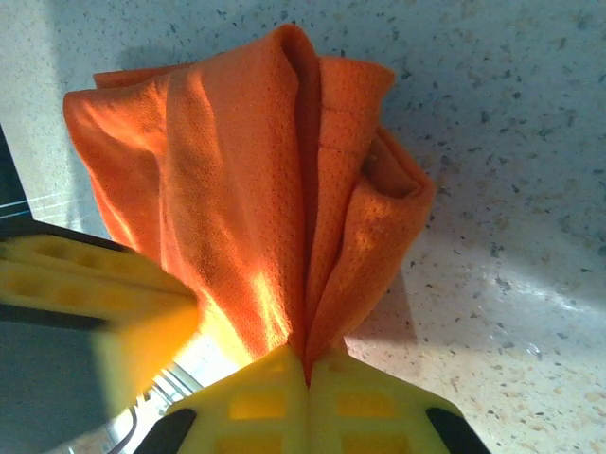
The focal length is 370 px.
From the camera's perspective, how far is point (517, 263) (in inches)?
4.08

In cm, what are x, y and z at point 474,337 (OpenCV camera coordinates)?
(5.5, 3.5, 12.0)

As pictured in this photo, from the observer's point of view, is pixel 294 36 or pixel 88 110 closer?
pixel 294 36

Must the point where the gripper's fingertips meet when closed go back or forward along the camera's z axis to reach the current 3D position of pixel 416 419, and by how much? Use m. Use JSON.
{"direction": "back", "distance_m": 0.034}

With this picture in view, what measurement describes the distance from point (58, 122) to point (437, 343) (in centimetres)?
38.5

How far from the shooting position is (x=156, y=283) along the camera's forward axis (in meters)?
0.129

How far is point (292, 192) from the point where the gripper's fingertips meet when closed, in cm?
4.5

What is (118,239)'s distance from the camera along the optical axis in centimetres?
23.7

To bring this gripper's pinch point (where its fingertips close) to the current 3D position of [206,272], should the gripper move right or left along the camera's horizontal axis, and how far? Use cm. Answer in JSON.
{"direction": "left", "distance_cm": 4.0}

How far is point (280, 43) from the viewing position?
0.316 feet

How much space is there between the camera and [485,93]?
9.6 centimetres

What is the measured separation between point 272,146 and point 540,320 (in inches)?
3.52

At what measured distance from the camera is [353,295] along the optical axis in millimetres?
88

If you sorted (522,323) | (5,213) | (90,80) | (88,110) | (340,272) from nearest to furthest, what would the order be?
(340,272), (522,323), (88,110), (90,80), (5,213)

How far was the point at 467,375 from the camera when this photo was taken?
0.415ft

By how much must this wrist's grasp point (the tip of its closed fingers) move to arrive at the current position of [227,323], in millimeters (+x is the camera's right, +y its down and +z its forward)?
(-32, 2, 53)

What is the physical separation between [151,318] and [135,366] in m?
0.015

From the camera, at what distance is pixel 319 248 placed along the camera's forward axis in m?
0.091

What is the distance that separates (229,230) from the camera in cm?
13.5

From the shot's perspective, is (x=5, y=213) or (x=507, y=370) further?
(x=5, y=213)

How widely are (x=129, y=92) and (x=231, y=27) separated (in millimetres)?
62

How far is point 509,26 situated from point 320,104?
0.049m

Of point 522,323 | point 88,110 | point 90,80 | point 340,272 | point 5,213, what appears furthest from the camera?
point 5,213

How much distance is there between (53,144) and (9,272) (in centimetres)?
35.2

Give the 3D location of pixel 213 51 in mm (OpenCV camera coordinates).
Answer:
(-41, -80, 164)

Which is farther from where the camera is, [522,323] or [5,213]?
[5,213]

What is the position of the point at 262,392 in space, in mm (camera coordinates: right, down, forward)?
(-8, 31, 71)
